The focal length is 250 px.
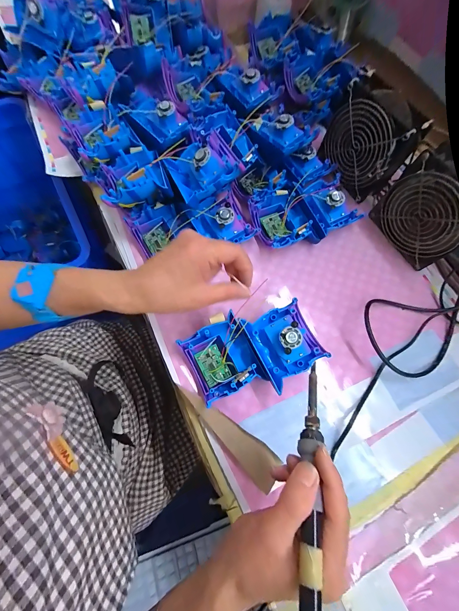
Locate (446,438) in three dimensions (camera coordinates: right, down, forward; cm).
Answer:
(26.3, 16.1, 29.8)

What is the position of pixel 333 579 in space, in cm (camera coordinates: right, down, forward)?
(6.8, 17.9, 16.1)

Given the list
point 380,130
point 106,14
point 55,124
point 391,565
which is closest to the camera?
point 391,565

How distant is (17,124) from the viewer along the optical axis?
0.586m

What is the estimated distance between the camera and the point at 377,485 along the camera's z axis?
278 mm

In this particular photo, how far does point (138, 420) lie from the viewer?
42.7 cm

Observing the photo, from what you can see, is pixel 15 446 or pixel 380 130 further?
pixel 380 130

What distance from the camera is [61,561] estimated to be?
0.174 meters

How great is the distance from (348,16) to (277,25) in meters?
0.189

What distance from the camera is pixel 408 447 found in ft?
0.965

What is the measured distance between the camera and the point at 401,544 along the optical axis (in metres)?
0.266

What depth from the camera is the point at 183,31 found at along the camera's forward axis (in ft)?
1.446

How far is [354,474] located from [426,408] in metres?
0.126

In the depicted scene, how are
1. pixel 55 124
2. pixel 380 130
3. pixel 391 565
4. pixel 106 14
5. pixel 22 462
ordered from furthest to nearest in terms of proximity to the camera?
1. pixel 106 14
2. pixel 55 124
3. pixel 380 130
4. pixel 391 565
5. pixel 22 462

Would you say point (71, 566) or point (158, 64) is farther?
point (158, 64)

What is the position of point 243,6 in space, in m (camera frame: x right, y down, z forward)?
(0.027, -0.576, 0.474)

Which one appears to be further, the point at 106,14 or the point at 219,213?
the point at 106,14

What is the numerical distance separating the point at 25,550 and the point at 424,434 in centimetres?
39.4

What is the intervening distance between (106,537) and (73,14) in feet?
2.483

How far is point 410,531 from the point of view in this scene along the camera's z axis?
0.270 metres

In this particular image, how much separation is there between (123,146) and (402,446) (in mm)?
519

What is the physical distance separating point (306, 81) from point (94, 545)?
65.9cm

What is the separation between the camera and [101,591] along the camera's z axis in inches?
7.80
